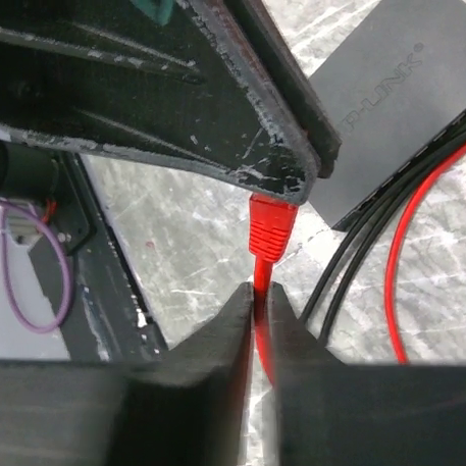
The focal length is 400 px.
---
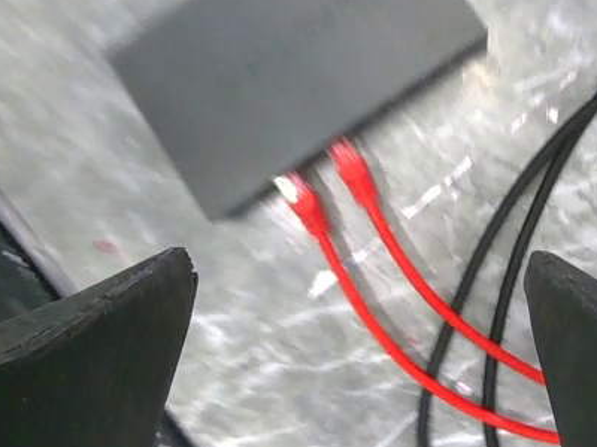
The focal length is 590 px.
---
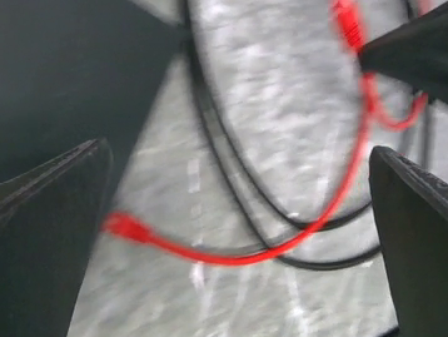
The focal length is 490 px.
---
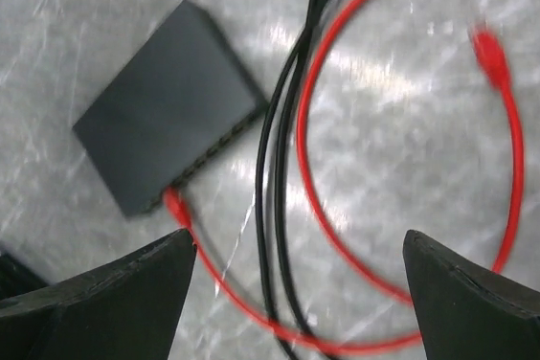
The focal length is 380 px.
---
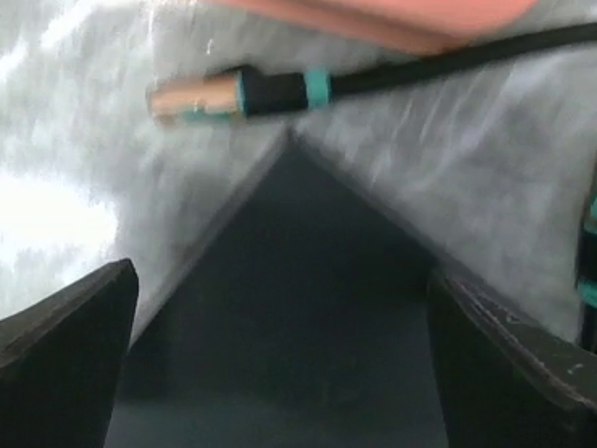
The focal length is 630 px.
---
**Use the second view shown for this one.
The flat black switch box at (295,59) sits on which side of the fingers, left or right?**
Left.

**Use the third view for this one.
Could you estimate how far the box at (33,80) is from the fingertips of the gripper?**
13.6 cm.

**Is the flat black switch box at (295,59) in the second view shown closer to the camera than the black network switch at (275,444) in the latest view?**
No.

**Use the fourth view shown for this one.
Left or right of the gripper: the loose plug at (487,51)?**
Right.

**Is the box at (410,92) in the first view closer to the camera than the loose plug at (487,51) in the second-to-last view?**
No.

